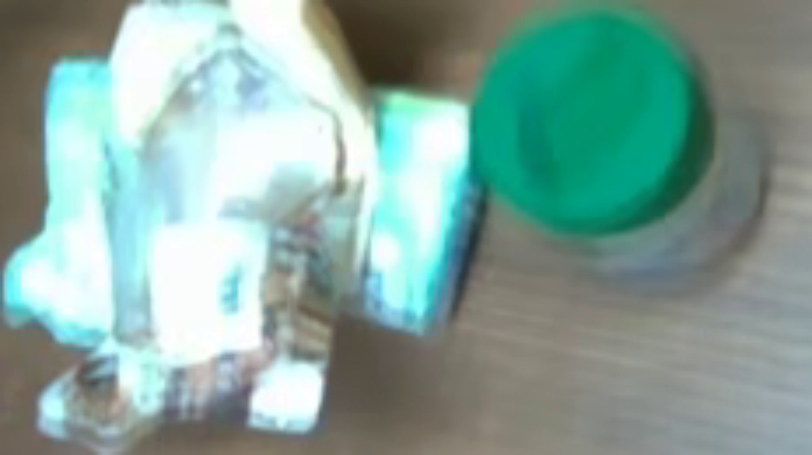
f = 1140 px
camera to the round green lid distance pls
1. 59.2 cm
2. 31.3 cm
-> 2
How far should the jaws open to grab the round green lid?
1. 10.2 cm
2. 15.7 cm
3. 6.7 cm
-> 3
